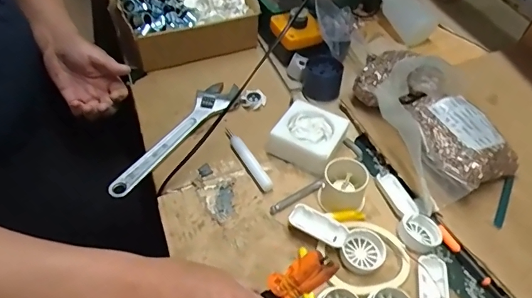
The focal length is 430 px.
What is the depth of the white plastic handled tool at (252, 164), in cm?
56.7
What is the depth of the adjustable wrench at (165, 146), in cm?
58.6
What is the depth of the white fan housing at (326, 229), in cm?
49.2
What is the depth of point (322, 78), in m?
0.629
